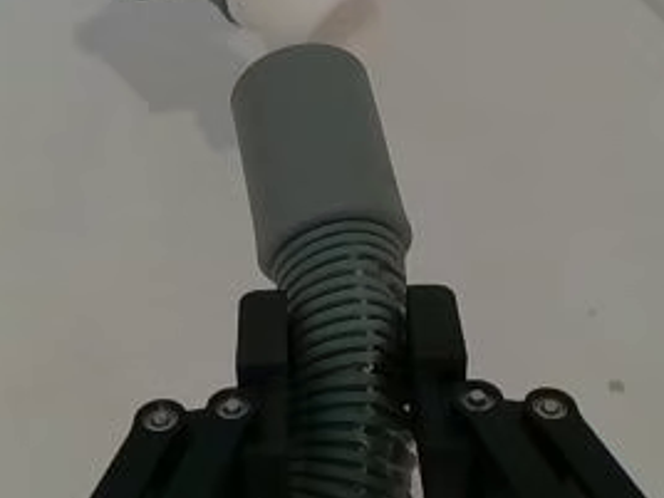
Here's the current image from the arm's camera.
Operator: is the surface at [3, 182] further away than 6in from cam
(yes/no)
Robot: Yes
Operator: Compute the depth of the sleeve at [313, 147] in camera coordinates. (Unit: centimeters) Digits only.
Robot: 18.3
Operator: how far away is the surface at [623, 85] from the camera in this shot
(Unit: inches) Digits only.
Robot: 15.9
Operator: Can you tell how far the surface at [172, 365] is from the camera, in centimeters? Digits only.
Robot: 29.9
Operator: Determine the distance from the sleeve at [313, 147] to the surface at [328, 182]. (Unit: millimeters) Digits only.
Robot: 8
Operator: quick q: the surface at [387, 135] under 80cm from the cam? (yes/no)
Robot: Yes
